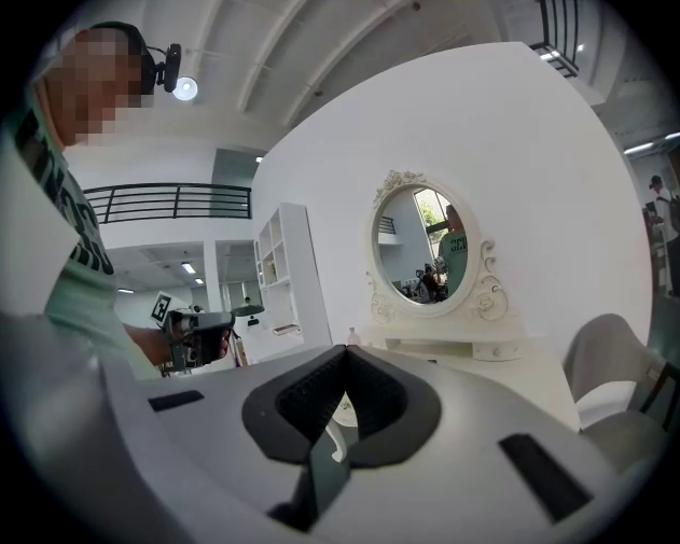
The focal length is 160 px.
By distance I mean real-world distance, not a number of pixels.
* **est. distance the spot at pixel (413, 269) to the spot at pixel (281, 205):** 118.4 cm.
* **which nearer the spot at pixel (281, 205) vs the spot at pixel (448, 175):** The spot at pixel (448, 175).
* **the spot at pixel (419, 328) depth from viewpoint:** 71.6 cm.
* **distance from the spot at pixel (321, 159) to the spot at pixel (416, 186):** 91.9 cm.
